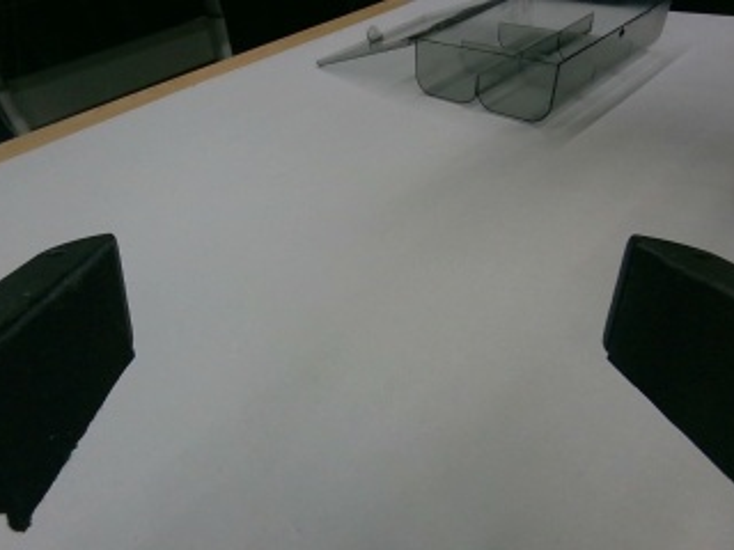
Which one is more in the foreground, the surface at x=547, y=81 or the surface at x=647, y=296?
The surface at x=647, y=296.
Which one is more in the foreground, the surface at x=19, y=175 or the surface at x=641, y=209?
The surface at x=641, y=209.
Which one is more in the foreground, the surface at x=434, y=95 or the surface at x=370, y=255?
The surface at x=370, y=255.
